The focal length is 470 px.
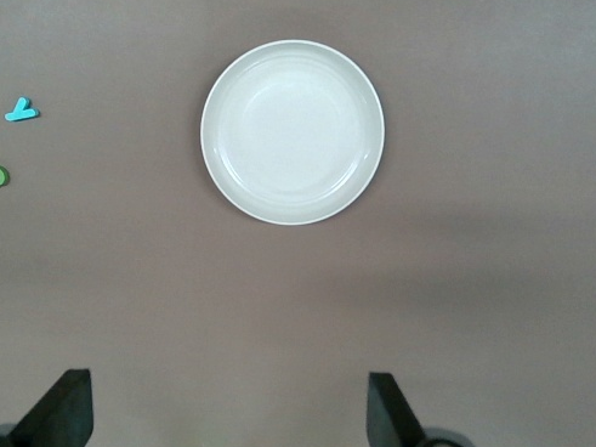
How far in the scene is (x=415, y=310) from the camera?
1.956 feet

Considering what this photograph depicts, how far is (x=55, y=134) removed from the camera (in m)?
0.514

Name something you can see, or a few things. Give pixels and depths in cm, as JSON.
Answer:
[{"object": "beige plate", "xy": [294, 131], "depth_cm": 52.4}]

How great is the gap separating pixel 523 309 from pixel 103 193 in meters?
0.531

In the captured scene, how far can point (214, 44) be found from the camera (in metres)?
0.498

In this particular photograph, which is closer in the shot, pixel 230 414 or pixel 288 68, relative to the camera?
pixel 288 68

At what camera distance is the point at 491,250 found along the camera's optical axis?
0.579 m

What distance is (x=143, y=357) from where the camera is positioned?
0.598 metres

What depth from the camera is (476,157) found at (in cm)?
54.7

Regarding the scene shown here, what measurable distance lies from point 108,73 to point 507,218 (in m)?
0.487

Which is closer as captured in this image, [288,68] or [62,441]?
[62,441]

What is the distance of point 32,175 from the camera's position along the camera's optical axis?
525 mm

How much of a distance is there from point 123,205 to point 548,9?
0.515 meters

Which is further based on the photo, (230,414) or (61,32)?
(230,414)

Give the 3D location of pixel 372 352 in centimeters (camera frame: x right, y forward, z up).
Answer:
(9.3, 61.1, -16.5)

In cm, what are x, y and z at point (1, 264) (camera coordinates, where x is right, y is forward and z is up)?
(-36.6, 55.4, -5.1)

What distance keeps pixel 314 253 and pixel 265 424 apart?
0.252 meters

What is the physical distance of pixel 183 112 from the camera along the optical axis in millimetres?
516
